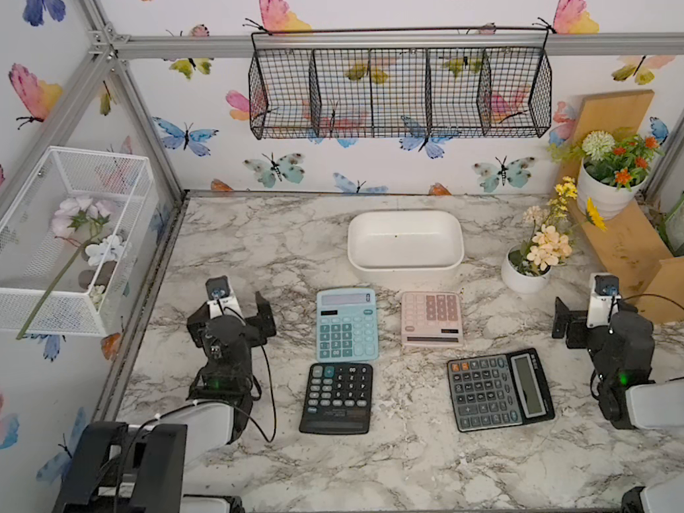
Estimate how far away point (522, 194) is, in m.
1.237
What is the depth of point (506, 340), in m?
0.980
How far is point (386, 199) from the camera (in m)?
1.234
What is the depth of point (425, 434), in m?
0.868
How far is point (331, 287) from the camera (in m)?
1.058
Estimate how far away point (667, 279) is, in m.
0.860
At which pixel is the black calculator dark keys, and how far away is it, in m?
(336, 398), 0.884 m
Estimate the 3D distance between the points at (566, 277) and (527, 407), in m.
0.327
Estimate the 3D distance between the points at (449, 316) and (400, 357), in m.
0.128
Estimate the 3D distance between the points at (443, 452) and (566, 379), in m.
0.274
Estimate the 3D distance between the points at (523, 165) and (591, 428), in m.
0.599
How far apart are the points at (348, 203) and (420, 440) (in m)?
0.591
